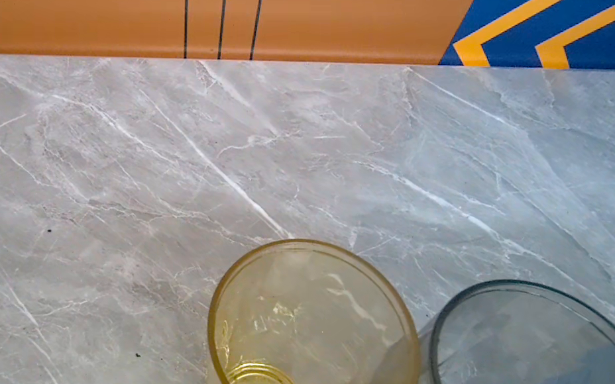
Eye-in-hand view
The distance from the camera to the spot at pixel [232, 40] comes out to 0.51 metres.
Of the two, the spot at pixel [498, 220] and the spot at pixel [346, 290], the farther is the spot at pixel [498, 220].
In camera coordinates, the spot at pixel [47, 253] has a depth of 0.31 metres.
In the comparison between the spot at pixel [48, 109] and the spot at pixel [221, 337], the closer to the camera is the spot at pixel [221, 337].
